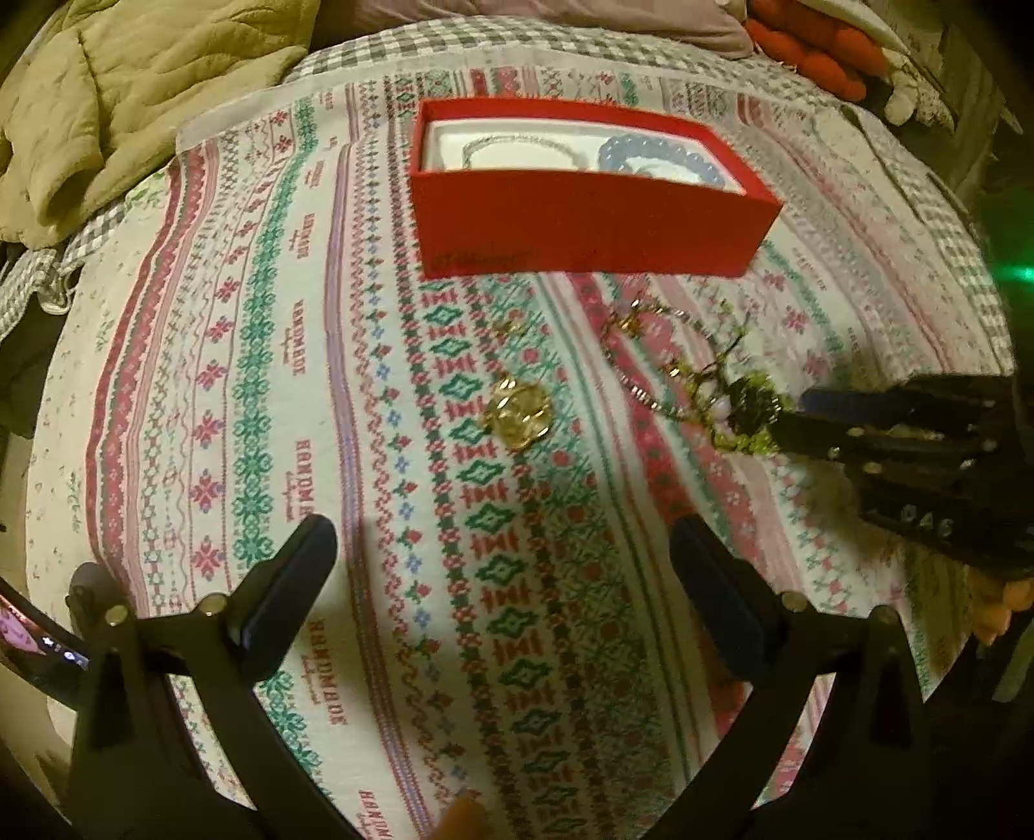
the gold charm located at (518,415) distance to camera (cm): 15
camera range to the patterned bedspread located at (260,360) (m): 0.16
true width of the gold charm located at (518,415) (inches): 1
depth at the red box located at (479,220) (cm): 15
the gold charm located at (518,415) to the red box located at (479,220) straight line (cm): 8
